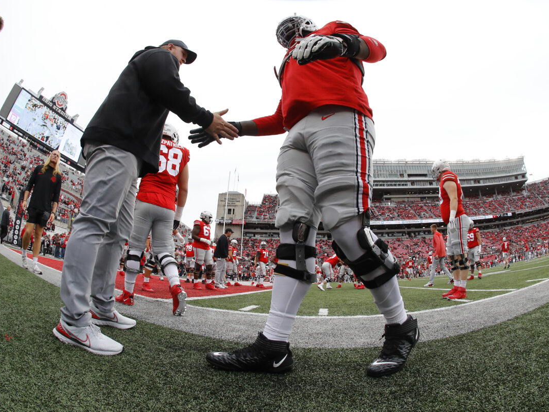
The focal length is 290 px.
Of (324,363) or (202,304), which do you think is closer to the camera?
(324,363)

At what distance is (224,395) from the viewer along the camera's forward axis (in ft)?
3.49

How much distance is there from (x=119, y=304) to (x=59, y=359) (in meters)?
2.42

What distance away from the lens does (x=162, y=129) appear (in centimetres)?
217

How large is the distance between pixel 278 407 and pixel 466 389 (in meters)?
0.68

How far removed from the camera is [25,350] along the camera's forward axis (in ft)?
4.12

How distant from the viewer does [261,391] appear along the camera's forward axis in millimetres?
1132

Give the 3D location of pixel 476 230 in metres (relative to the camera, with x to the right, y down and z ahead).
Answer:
(7.39, 0.90, 10.91)

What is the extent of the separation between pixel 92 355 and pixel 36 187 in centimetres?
511

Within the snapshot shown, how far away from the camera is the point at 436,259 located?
1200 cm

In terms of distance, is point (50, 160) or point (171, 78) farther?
point (50, 160)

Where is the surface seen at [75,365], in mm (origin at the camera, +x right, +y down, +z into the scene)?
(-840, 673, 1217)

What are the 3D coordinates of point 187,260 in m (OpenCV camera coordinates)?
(-4.14, 2.55, 13.77)

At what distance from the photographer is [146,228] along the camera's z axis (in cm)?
396

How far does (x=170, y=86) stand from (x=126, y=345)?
162 cm

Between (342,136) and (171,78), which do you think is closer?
(342,136)

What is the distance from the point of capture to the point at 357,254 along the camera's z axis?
148cm

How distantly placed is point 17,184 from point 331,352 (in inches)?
1391

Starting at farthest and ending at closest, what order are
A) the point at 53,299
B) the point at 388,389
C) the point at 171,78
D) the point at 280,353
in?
the point at 53,299 → the point at 171,78 → the point at 280,353 → the point at 388,389

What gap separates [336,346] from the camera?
1855mm

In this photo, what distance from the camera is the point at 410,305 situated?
3992 millimetres

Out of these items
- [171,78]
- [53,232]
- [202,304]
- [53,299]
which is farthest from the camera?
[53,232]

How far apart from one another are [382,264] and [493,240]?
2129 inches
